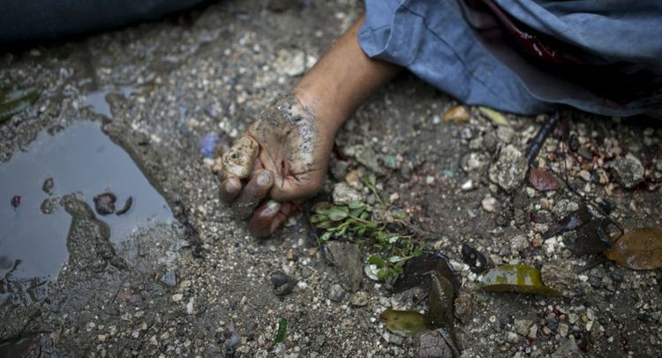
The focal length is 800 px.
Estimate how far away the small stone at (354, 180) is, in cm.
78.5
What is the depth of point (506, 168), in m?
0.77
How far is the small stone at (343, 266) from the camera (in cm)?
73.5
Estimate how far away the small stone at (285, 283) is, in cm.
73.5
